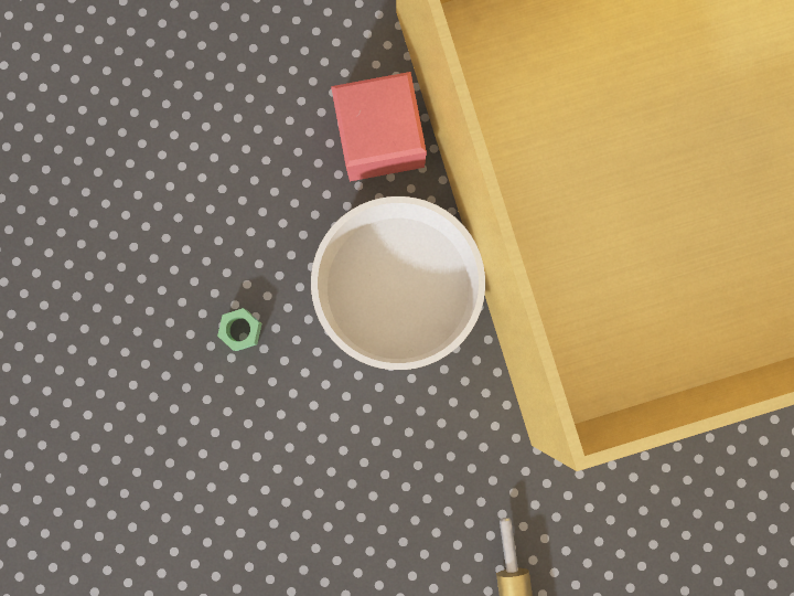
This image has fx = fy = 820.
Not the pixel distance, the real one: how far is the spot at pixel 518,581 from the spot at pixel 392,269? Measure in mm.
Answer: 112
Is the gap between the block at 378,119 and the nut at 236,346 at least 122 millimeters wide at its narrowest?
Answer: No.
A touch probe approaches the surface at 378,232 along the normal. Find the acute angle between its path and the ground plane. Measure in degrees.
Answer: 90
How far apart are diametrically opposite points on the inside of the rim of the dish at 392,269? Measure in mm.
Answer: 53
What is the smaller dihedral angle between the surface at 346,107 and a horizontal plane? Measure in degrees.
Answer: 0
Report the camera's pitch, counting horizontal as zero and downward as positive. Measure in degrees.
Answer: 85
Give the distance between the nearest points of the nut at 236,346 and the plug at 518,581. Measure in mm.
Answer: 103
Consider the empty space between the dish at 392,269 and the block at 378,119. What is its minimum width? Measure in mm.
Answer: 12
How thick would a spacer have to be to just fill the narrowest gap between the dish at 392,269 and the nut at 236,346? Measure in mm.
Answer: 22
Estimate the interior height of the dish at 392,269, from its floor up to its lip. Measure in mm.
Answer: 18
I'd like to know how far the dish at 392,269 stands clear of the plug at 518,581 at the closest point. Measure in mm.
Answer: 59
